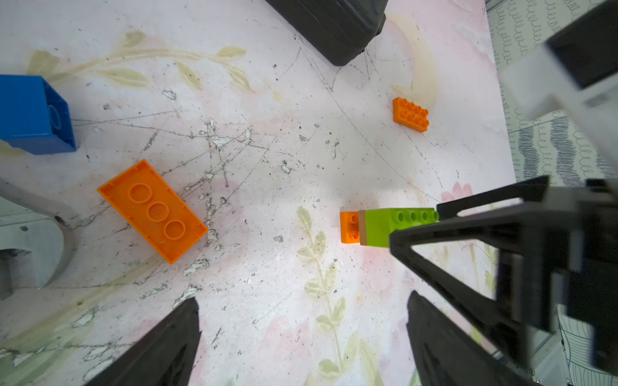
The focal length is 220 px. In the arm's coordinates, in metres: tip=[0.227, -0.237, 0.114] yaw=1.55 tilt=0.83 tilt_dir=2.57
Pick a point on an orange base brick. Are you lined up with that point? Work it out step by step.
Orange base brick: pixel (351, 236)
Going straight down, the gripper lands at: (245, 275)
Gap right in the picture ≈ 0.104 m
Gap up in the picture ≈ 0.030 m
Picture right, in the arm's axes = (cos(yaw), sin(yaw)) = (cos(1.55), sin(1.55)) = (0.021, 1.000)
Picture up, in the arm's axes = (-sin(yaw), cos(yaw)) = (-1.000, 0.021)
Move = gap right · picture right + gap up · picture up = 0.104 · (0.021, 1.000) + 0.030 · (-1.000, 0.021) = (-0.028, 0.105) m
New position = tip + move = (0.227, -0.237) + (-0.028, 0.105) = (0.199, -0.132) m
Distance to move = √((-0.028)² + 0.105²) = 0.109 m
Lined up (within 0.02 m)? 0.109 ≥ 0.02, so no
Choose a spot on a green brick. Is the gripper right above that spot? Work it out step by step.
Green brick: pixel (378, 221)
Going straight down, the gripper lands at: (245, 275)
Gap right in the picture ≈ 0.104 m
Gap up in the picture ≈ 0.042 m
Picture right, in the arm's axes = (cos(yaw), sin(yaw)) = (cos(1.55), sin(1.55)) = (0.021, 1.000)
Picture up, in the arm's axes = (-sin(yaw), cos(yaw)) = (-1.000, 0.021)
Move = gap right · picture right + gap up · picture up = 0.104 · (0.021, 1.000) + 0.042 · (-1.000, 0.021) = (-0.040, 0.105) m
New position = tip + move = (0.227, -0.237) + (-0.040, 0.105) = (0.187, -0.132) m
Distance to move = √((-0.040)² + 0.105²) = 0.112 m
Lined up (within 0.02 m)? 0.112 ≥ 0.02, so no
